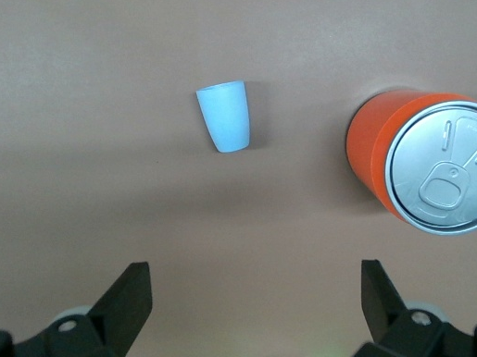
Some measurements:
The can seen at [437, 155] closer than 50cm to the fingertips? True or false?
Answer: true
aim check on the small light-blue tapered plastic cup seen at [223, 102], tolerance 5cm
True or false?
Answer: false
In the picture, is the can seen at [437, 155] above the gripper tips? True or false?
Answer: true
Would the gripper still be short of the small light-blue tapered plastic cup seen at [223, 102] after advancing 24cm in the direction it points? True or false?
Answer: true
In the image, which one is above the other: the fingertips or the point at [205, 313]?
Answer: the fingertips
